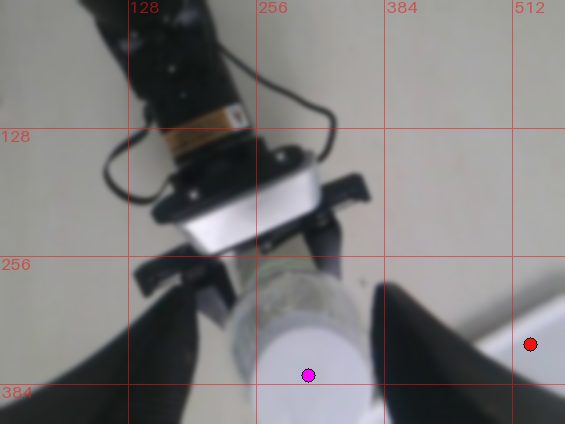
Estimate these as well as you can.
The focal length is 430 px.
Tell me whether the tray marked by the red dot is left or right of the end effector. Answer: right
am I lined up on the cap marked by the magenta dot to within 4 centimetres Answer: yes
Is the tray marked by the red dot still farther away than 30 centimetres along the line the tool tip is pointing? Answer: no
